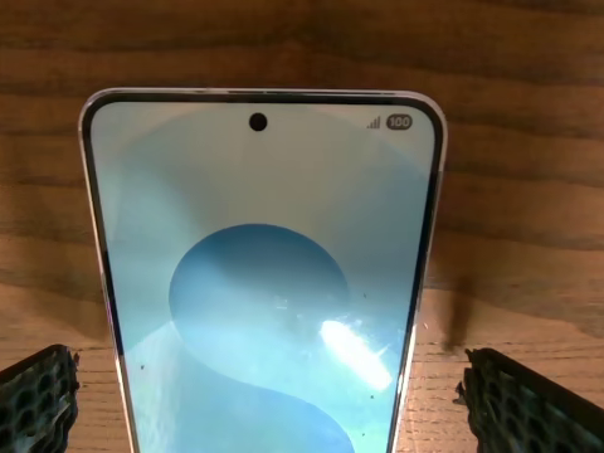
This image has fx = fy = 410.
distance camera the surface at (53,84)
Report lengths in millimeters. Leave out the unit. 79
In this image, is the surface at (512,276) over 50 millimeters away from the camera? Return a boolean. True
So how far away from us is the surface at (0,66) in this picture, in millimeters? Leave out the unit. 77
